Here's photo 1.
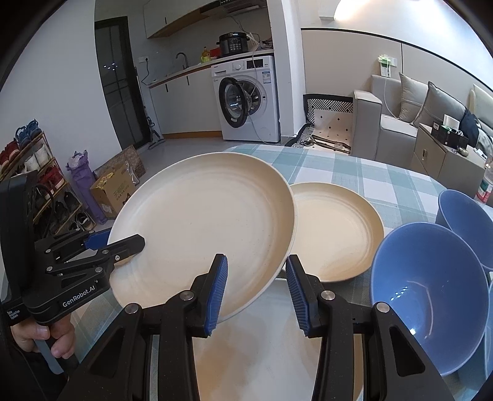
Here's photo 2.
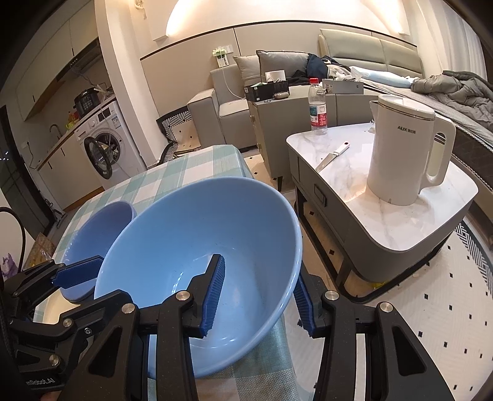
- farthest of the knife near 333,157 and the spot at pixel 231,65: The spot at pixel 231,65
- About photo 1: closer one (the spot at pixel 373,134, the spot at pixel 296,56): The spot at pixel 373,134
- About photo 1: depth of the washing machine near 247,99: 127.3 cm
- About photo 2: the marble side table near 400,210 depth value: 33.3 cm
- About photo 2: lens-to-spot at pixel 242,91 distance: 159.0 cm
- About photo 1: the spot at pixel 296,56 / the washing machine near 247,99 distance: 68.4 cm
